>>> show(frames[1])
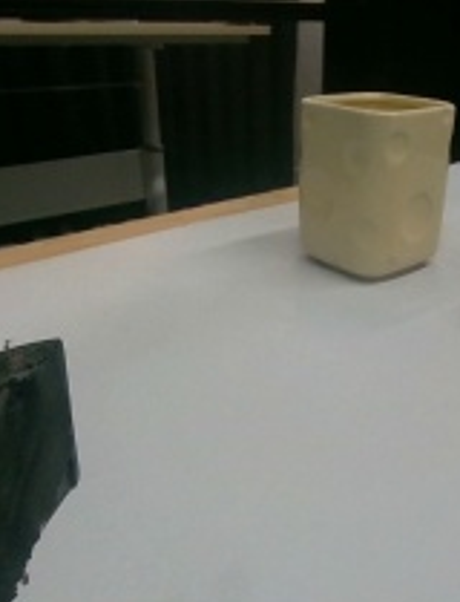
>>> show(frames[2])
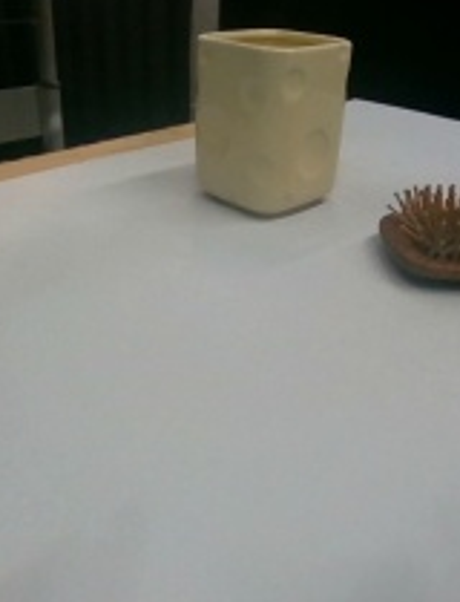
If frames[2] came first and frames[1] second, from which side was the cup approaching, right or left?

Left.

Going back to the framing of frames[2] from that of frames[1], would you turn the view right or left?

Right.

